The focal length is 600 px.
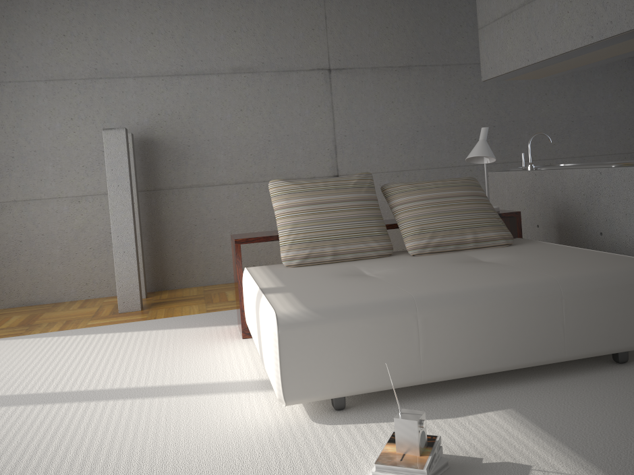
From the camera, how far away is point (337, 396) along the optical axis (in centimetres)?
283

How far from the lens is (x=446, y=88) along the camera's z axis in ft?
22.9

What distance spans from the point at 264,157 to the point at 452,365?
4181 mm

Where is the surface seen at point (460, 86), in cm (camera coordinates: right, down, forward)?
(173, -181, 703)

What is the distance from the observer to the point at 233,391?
329 cm

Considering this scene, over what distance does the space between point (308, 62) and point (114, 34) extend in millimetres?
2102

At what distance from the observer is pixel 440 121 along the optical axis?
276 inches

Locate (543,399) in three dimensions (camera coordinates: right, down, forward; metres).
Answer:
(1.06, 0.76, 2.85)

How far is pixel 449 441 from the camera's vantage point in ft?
8.23

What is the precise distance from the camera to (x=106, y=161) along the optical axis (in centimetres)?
537

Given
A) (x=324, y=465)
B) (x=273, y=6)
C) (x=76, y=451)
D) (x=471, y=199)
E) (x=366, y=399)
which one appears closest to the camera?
(x=324, y=465)

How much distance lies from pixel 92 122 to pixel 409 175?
3.57 metres

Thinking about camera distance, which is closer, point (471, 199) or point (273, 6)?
point (471, 199)

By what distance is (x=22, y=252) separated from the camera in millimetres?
6186

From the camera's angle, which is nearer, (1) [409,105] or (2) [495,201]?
(2) [495,201]

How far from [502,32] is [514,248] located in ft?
8.52

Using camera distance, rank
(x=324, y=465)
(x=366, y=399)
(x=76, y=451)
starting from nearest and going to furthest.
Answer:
(x=324, y=465)
(x=76, y=451)
(x=366, y=399)

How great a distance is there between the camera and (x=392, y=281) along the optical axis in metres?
3.26

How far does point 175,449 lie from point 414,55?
550 cm

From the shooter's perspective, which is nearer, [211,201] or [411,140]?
[211,201]

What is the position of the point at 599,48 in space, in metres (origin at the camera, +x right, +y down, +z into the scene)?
(2.25, -1.51, 4.63)

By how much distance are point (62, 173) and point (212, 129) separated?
1614 millimetres

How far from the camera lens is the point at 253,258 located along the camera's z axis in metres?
6.69
